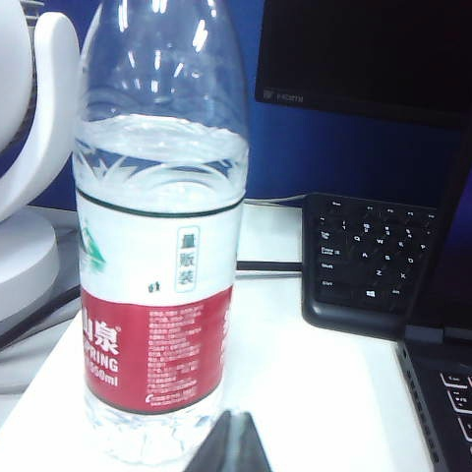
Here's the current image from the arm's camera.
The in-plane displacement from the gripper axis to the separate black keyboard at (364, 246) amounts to 0.076 m right and 0.103 m down.
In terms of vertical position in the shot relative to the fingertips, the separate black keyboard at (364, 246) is further up.
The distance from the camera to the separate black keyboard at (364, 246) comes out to 0.364 m.
